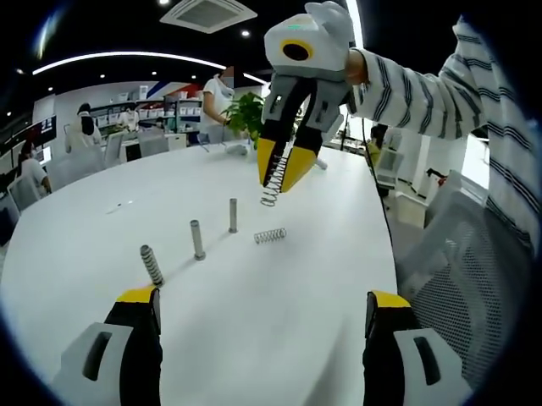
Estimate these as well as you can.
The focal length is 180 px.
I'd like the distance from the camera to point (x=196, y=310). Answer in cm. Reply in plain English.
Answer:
The camera sees point (x=196, y=310) at a depth of 16.0 cm.
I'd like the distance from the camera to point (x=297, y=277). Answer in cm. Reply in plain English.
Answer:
The camera sees point (x=297, y=277) at a depth of 21.9 cm.
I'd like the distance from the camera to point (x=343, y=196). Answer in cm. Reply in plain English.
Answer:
The camera sees point (x=343, y=196) at a depth of 49.8 cm.
